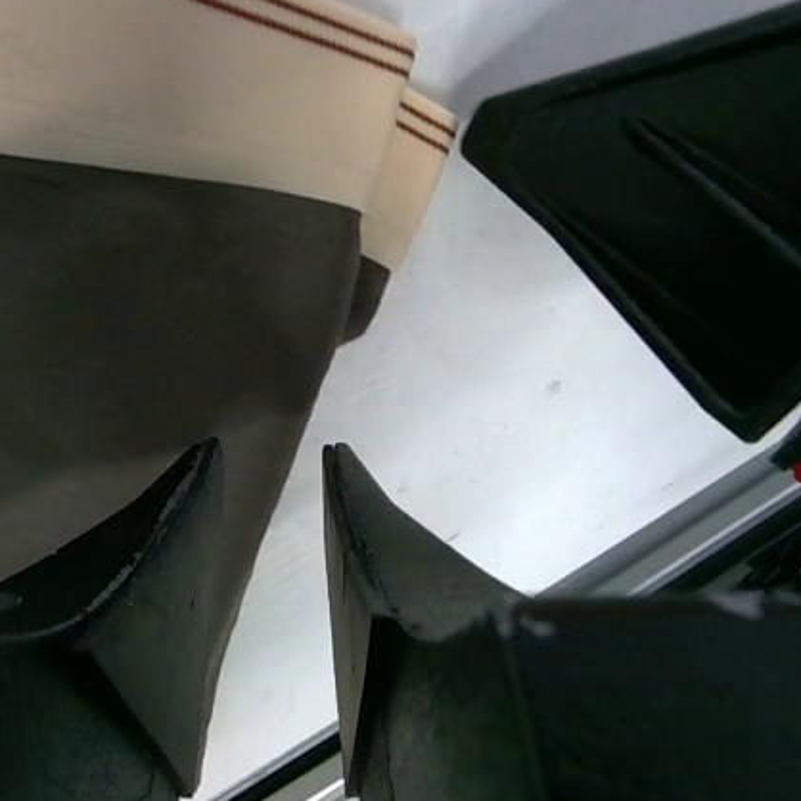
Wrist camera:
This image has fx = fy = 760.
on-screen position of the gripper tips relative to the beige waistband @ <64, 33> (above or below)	Below
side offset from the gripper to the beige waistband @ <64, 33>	Left: 0.033 m
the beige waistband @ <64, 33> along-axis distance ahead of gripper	0.034 m
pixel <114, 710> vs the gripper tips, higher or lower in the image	Lower
